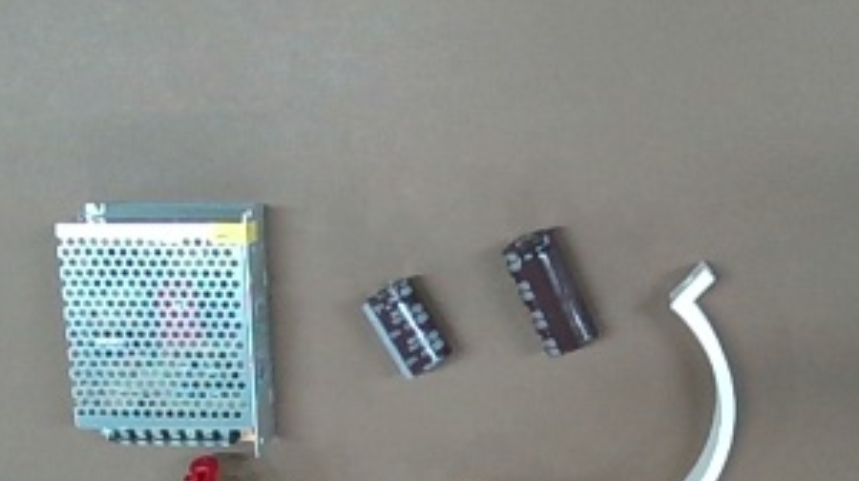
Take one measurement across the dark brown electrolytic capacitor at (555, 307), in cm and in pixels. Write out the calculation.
Real size ≈ 6.5 cm
Edges: (527, 233), (572, 351)
Size in pixels = sqrt((572 - 527)^2 + (351 - 233)^2) = 126 px
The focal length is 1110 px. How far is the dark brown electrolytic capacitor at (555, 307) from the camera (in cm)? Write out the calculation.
Depth = focal length * real size / size in pixels = 1110 * 6.5 / 126 = 57.3 cm
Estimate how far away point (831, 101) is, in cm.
55.9
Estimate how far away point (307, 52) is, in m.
0.569
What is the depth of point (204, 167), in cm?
58.6
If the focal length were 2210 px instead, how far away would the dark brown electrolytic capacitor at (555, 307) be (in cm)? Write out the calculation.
Depth = focal length * real size / size in pixels = 2210 * 6.5 / 126 = 114.0 cm
